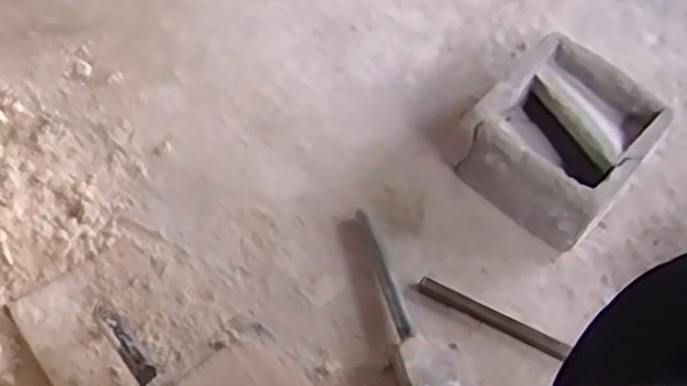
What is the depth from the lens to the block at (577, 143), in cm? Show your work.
Opposite edges: (616, 66), (504, 214)
Physical size across the line of sight ≈ 23.7 cm
Size in the image = √((616 − 504)² + (214 − 66)²) = 186 px
Focal length ≈ 750 px
Depth = focal length × physical size ÷ size in the image = 750 × 23.7 ÷ 186 = 95.6 cm
